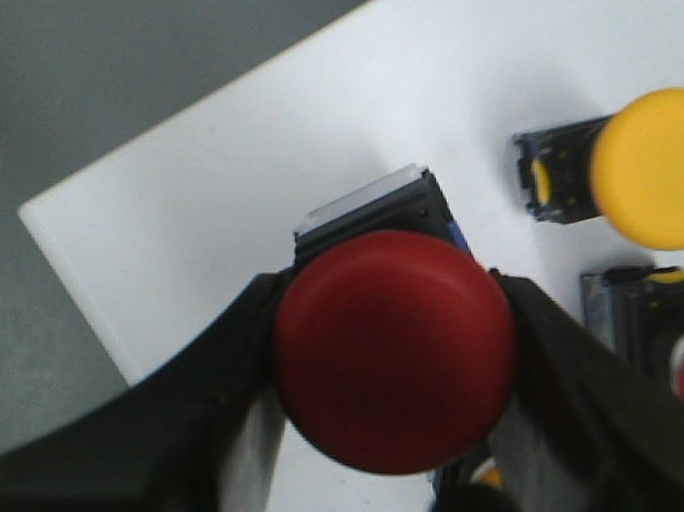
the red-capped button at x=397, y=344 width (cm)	3.8
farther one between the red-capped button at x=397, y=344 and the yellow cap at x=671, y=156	yellow cap
